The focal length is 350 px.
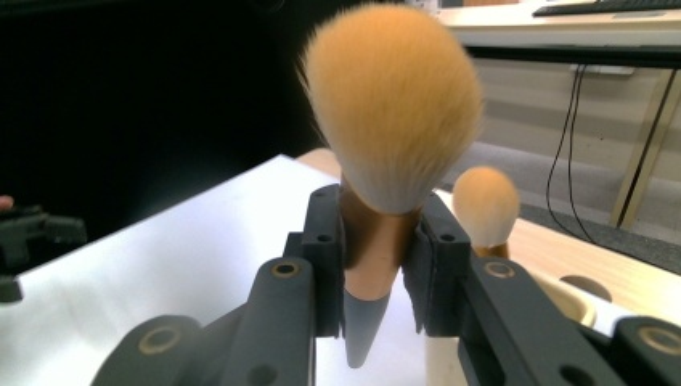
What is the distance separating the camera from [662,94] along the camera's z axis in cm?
105.8

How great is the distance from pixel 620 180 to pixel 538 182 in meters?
0.272

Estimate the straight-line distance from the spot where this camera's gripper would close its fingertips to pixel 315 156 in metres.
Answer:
0.630

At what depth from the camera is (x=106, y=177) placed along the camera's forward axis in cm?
109.2

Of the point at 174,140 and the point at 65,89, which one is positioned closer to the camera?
the point at 65,89

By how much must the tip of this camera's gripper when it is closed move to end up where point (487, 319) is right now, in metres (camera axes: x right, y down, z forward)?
(0.017, 0.016, -0.051)

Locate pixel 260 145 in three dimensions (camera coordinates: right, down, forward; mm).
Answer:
(-337, -199, 1493)

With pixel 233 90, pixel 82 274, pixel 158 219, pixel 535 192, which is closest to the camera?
pixel 82 274

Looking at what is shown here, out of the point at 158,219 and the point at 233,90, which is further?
the point at 233,90

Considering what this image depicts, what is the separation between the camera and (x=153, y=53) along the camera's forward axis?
1109mm

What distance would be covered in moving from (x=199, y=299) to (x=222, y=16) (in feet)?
3.823

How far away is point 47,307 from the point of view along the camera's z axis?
0.430m

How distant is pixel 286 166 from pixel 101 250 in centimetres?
32.7

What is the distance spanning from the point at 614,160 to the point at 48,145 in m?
1.806

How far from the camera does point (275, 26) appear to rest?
1406 mm

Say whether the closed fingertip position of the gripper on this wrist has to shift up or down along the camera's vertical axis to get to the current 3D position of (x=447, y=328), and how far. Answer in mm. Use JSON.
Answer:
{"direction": "down", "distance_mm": 26}

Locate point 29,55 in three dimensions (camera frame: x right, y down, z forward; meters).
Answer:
(-0.812, -0.358, 0.908)

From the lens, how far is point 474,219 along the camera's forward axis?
229 mm

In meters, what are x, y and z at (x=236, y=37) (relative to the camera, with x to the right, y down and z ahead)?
(-0.386, -0.578, 1.302)

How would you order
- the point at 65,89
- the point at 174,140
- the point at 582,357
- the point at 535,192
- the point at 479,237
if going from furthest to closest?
the point at 535,192 > the point at 174,140 > the point at 65,89 > the point at 479,237 > the point at 582,357

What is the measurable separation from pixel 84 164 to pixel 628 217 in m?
1.865

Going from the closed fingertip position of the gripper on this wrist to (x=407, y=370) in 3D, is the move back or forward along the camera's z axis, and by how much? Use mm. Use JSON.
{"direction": "forward", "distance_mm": 191}

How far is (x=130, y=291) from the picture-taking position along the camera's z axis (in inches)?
17.08

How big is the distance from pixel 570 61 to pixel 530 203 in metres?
0.789

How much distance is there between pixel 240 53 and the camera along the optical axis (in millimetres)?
1323

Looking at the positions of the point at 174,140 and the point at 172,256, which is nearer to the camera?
the point at 172,256

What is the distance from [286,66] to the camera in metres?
1.492
